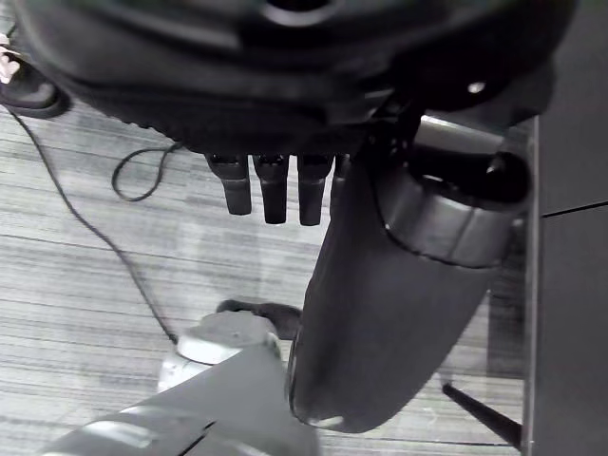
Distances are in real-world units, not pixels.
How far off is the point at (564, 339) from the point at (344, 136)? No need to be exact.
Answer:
44cm
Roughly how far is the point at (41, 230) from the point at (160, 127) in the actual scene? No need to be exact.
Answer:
70cm
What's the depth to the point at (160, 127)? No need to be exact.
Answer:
7cm
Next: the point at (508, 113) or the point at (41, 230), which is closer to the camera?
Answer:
The point at (508, 113)
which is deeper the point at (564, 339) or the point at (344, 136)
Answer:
The point at (564, 339)
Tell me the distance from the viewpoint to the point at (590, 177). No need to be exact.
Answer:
35cm
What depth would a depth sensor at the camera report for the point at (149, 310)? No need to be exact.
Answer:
58cm
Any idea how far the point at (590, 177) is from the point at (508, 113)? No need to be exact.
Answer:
43cm
